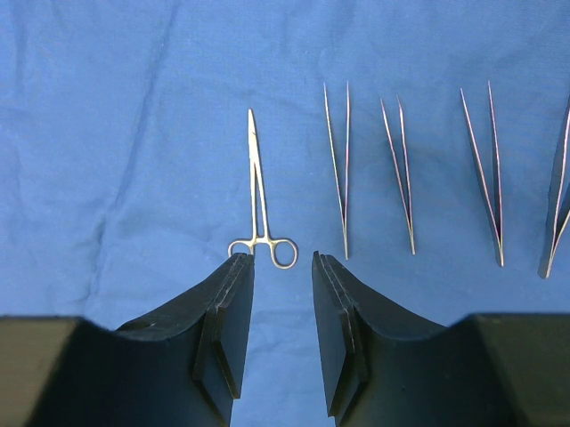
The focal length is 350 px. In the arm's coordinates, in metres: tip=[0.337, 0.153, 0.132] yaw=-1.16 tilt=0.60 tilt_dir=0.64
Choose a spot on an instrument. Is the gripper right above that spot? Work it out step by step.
Instrument: at (256, 177)
Where the gripper would land: (303, 191)
Gap right in the picture ~ -0.038 m
Gap up in the picture ~ 0.009 m
Picture right, in the arm's axes = (cos(yaw), sin(yaw)) = (cos(-1.16), sin(-1.16)) = (0.399, -0.917)
Picture up, in the arm's axes = (-sin(yaw), cos(yaw)) = (0.917, 0.399)
Move = gap right * picture right + gap up * picture up = -0.038 * (0.399, -0.917) + 0.009 * (0.917, 0.399) = (-0.007, 0.038) m
New position = tip + move = (0.337, 0.153) + (-0.007, 0.038) = (0.330, 0.191) m
Length of the move = sqrt((-0.007)**2 + 0.038**2) = 0.039 m
Lined up (within 0.02 m)? 0.039 >= 0.02, so no
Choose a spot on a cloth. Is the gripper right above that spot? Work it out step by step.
Cloth: at (127, 97)
Where the gripper would land: (303, 191)
Gap right in the picture ~ -0.136 m
Gap up in the picture ~ 0.068 m
Picture right, in the arm's axes = (cos(yaw), sin(yaw)) = (cos(-1.16), sin(-1.16)) = (0.399, -0.917)
Picture up, in the arm's axes = (-sin(yaw), cos(yaw)) = (0.917, 0.399)
Move = gap right * picture right + gap up * picture up = -0.136 * (0.399, -0.917) + 0.068 * (0.917, 0.399) = (0.008, 0.152) m
New position = tip + move = (0.337, 0.153) + (0.008, 0.152) = (0.345, 0.305) m
Length of the move = sqrt(0.008**2 + 0.152**2) = 0.152 m
Lined up (within 0.02 m)? 0.152 >= 0.02, so no
